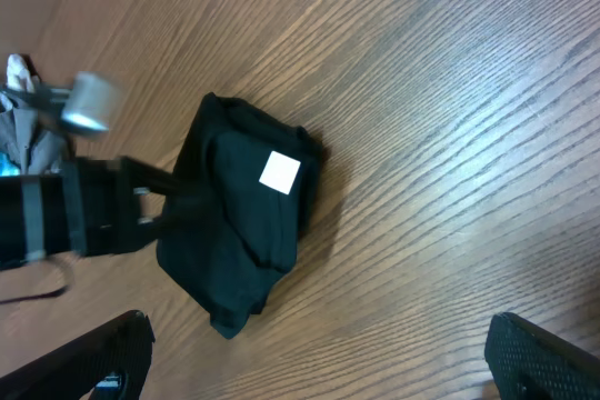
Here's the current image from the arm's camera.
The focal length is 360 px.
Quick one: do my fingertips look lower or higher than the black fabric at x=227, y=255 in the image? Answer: lower
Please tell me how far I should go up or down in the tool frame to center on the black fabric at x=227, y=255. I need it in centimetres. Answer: 13.9 centimetres down
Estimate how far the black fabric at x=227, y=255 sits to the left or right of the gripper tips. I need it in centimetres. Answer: 9.7 centimetres left
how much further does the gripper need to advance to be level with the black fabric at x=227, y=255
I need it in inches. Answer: 9.7 inches
